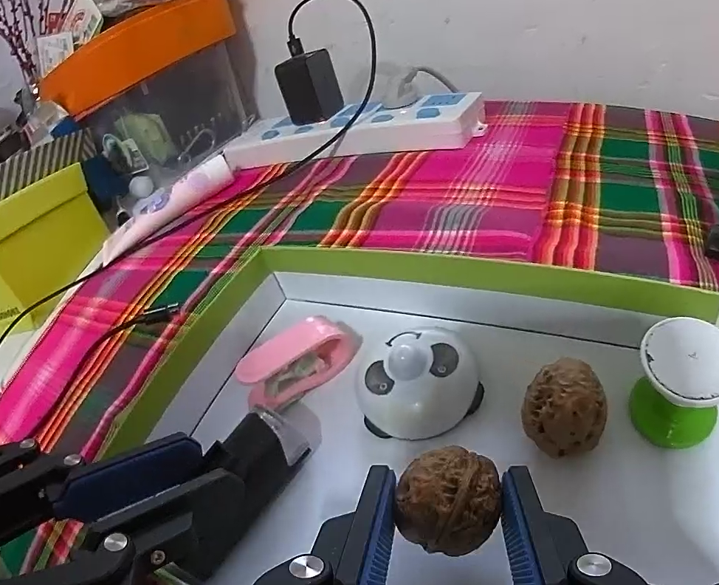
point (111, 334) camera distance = 28.5 cm
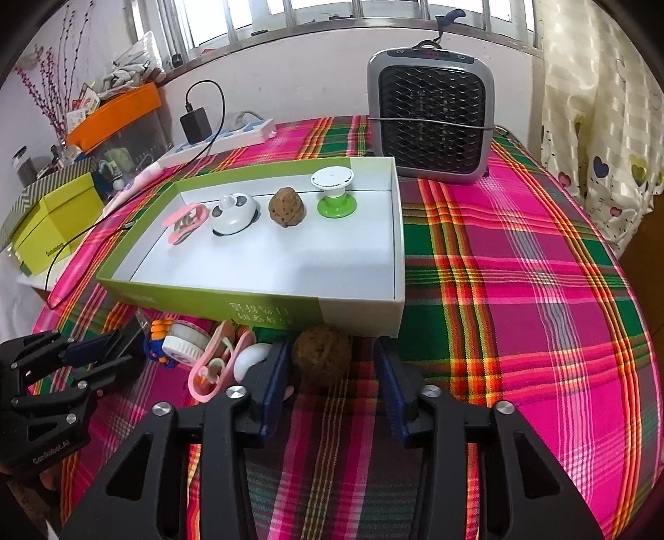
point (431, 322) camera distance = 13.2 cm
